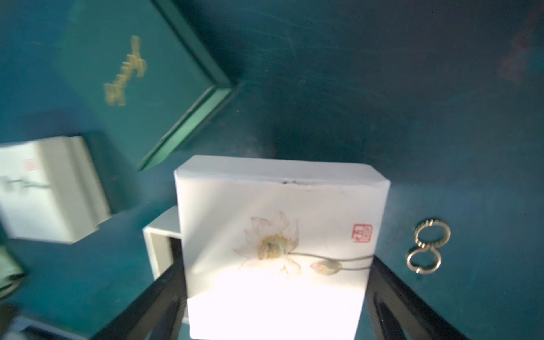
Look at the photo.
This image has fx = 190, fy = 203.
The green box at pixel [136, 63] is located 12.9 centimetres from the end effector's fingertips.
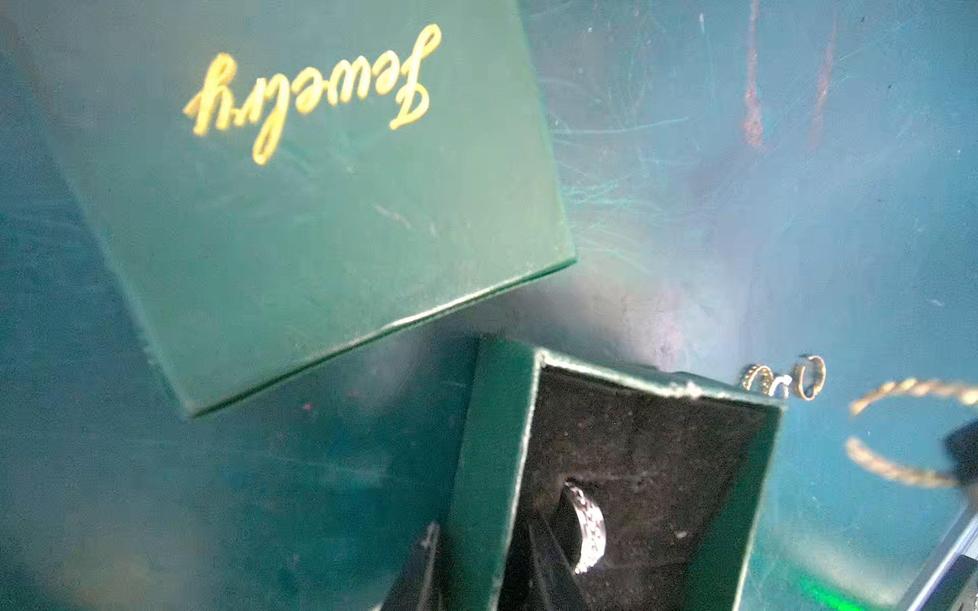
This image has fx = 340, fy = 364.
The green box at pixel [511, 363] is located 4.6 centimetres from the end effector's fingertips.
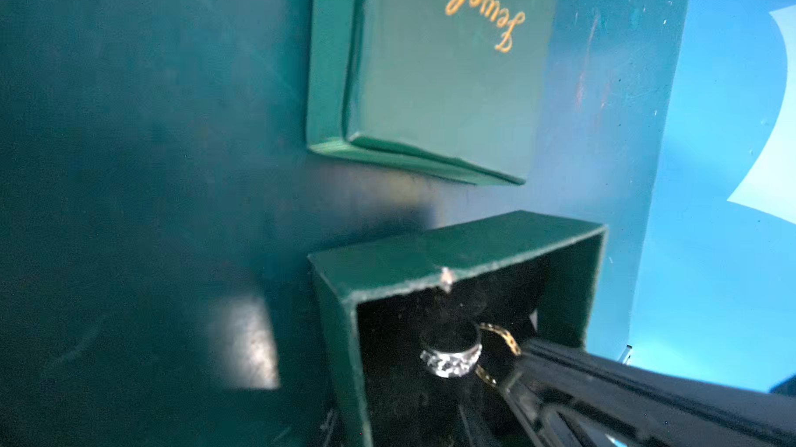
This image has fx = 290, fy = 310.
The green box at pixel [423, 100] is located 8.5 centimetres from the end effector's fingertips.
